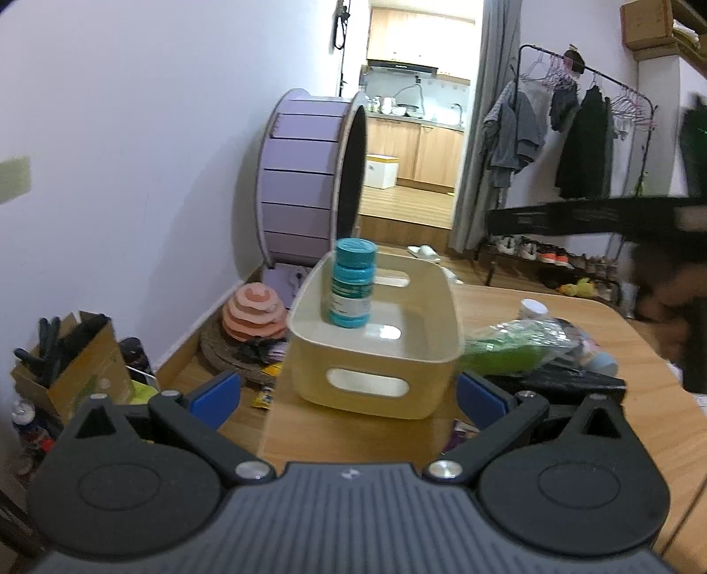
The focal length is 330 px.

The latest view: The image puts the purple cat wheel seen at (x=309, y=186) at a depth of 1.009 m.
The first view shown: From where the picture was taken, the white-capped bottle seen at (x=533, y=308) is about 0.333 m away.
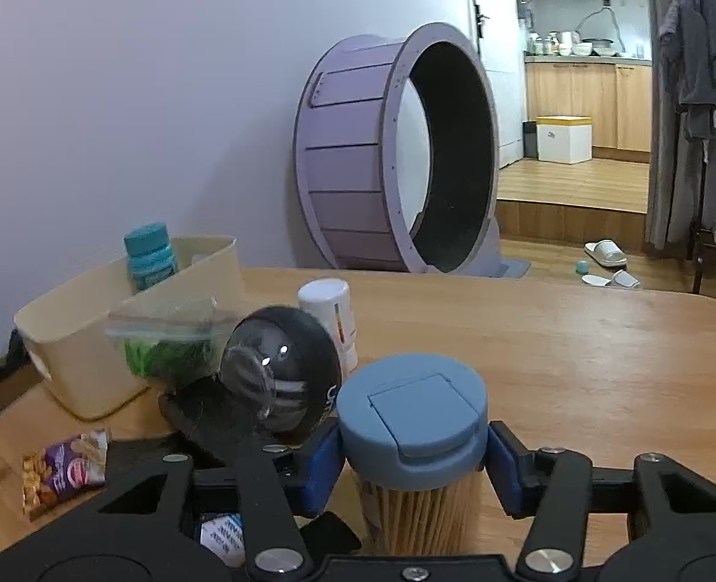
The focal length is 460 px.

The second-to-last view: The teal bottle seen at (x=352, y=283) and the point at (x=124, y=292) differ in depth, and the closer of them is the teal bottle seen at (x=352, y=283).
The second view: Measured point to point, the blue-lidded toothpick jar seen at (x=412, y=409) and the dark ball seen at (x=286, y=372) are 0.110 m apart.
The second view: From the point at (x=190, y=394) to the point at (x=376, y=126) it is 0.907 m.
